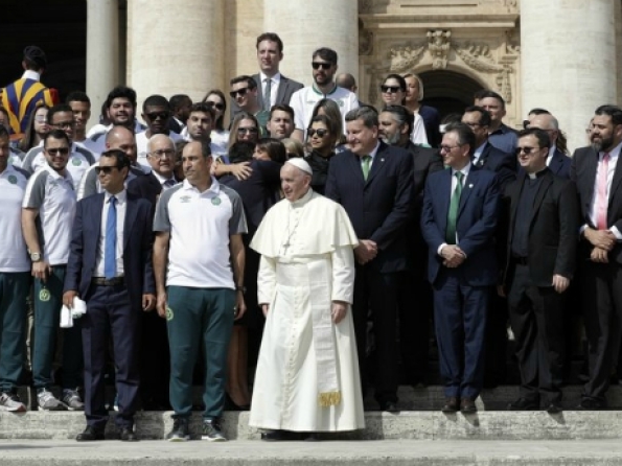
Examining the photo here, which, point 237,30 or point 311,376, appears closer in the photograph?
point 311,376

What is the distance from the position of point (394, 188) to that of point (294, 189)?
91 centimetres

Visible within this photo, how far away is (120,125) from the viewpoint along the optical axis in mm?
12705

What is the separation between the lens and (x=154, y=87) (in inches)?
827

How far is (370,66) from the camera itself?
22665 mm

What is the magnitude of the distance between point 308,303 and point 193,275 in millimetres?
867

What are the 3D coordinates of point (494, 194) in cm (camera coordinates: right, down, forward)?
(139, -29, 1179)

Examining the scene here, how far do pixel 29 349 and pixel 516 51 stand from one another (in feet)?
38.5

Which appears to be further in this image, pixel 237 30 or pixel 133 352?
pixel 237 30

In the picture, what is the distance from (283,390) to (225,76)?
11399mm

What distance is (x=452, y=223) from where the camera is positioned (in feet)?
38.6

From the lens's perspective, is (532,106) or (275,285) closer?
(275,285)

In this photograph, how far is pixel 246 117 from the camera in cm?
1266

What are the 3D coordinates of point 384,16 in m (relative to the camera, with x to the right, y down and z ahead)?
(1.06, -3.14, 22.62)

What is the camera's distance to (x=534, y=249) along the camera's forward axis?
38.4 feet

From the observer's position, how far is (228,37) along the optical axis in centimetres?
2212

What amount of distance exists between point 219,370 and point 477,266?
2.07 metres

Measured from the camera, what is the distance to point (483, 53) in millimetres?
22570

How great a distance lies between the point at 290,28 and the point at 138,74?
7.09ft

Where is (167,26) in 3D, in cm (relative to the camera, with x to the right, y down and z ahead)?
(-195, -281, 2119)

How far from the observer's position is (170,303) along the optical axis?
11.3m
